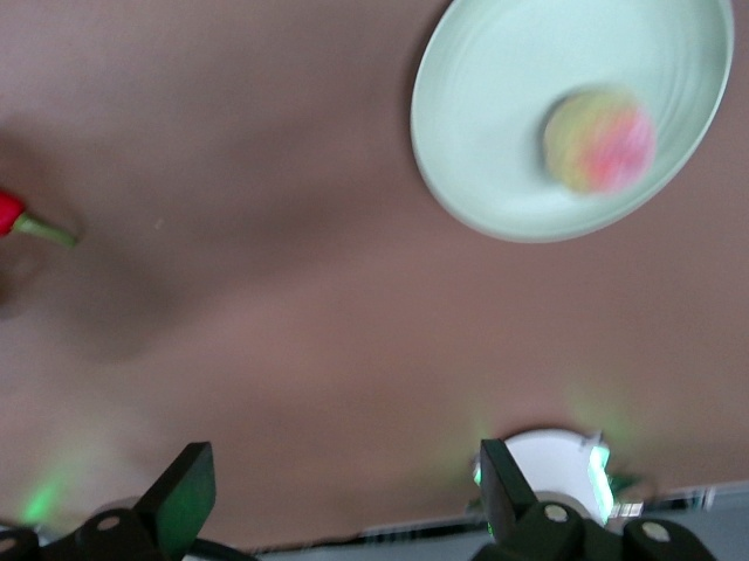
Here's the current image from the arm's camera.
**Someone who gets it wrong says the chili pepper at (x=14, y=216) is on which side of the gripper in the camera view, right or left?**
right

**If you read the photo like a line of Hebrew text, does the plate at (x=503, y=59) come after or before the middle?**
before

